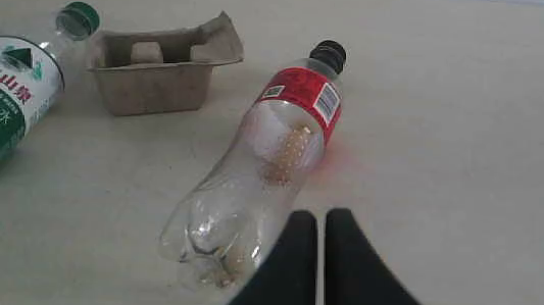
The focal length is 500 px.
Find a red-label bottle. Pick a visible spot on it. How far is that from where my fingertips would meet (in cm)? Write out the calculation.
Where the fingertips would meet: pixel (322, 244), depth: about 12.0 cm
Red-label bottle: pixel (267, 156), depth: about 32.8 cm
Ahead = object depth - fingertip depth = 32.8 - 12.0 = 20.8 cm
Right of the fingertips: about -3.7 cm
Down from the fingertips: about -0.2 cm
Straight-line distance = sqrt(ahead^2 + right^2 + down^2) = sqrt(20.8^2 + (-3.7)^2 + (-0.2)^2) = 21.1 cm
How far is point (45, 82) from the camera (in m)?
0.38
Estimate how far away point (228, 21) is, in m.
0.43
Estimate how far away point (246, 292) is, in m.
0.08
